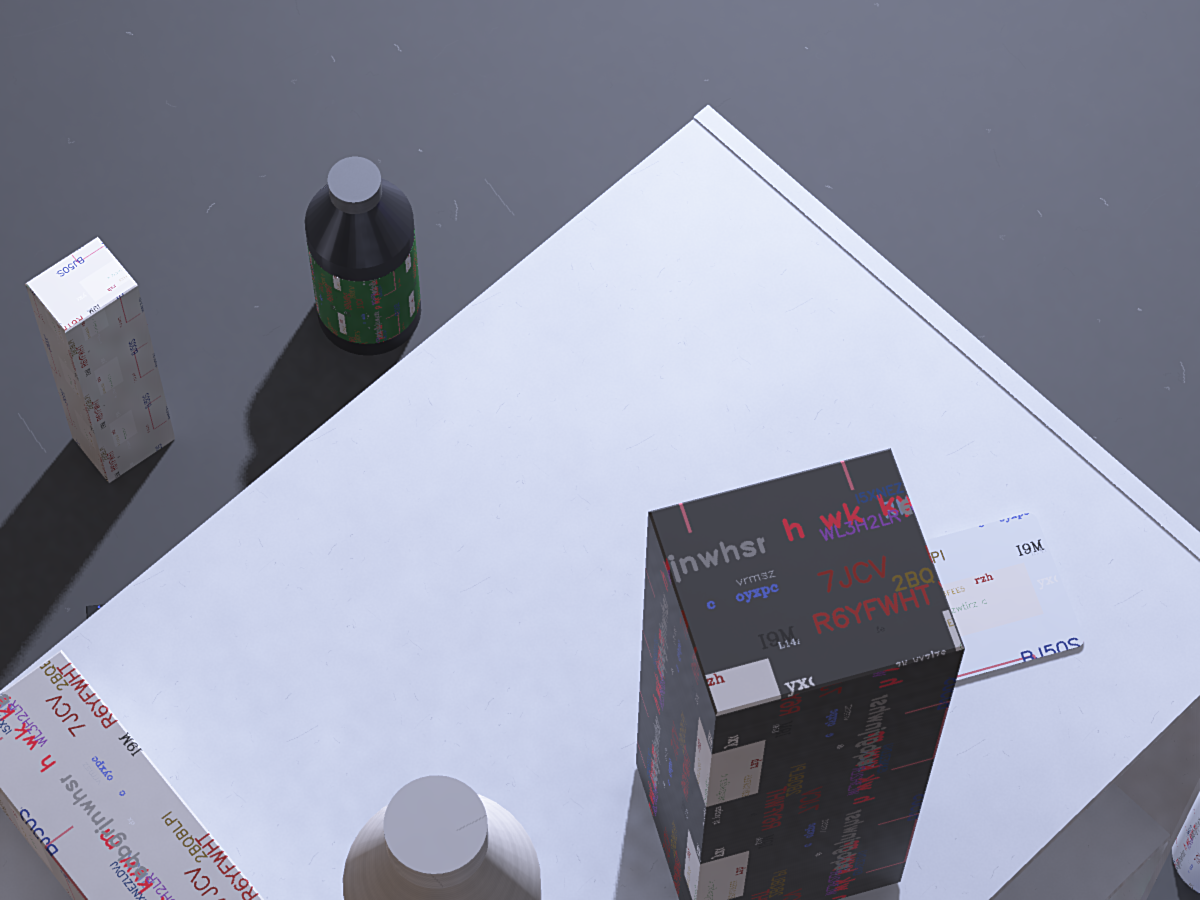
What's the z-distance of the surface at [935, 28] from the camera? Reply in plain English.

About 2.05 m from the camera.

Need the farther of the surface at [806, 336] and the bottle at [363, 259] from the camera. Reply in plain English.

I think the bottle at [363, 259].

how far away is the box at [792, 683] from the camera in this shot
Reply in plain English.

About 0.91 m from the camera.

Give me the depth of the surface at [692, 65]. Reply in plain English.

It's roughly 2.03 m from the lens.

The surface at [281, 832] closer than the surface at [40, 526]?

yes

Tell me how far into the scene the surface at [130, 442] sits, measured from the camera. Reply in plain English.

Somewhere near 1.88 m.

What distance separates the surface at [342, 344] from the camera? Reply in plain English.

It's about 1.94 m away.

